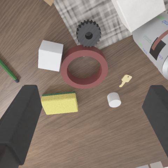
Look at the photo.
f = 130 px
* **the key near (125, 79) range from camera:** 0.33 metres.
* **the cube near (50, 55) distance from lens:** 0.23 metres.
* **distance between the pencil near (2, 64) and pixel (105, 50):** 0.22 metres.
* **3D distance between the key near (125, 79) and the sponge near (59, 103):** 0.18 metres.
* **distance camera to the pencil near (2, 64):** 0.28 metres.
